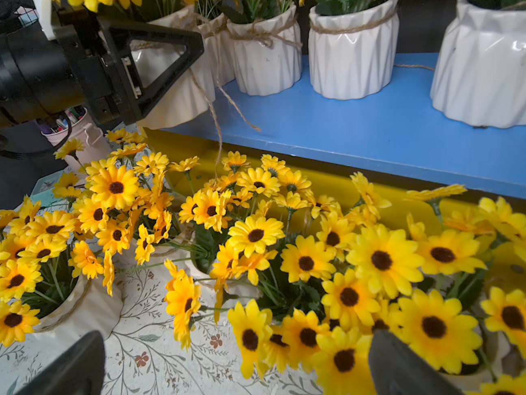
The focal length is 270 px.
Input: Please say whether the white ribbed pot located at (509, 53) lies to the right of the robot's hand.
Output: yes
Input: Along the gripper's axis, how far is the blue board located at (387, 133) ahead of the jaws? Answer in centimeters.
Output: roughly 19.2 centimeters
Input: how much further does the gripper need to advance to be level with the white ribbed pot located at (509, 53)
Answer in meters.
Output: roughly 0.155 meters
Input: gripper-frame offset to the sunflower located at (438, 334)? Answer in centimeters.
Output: 11.1 centimeters right, 4.8 centimeters down and 4.3 centimeters forward
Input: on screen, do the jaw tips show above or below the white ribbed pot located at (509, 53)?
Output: below
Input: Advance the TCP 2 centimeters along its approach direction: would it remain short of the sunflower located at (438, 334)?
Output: yes
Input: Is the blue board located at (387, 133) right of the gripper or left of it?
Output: right
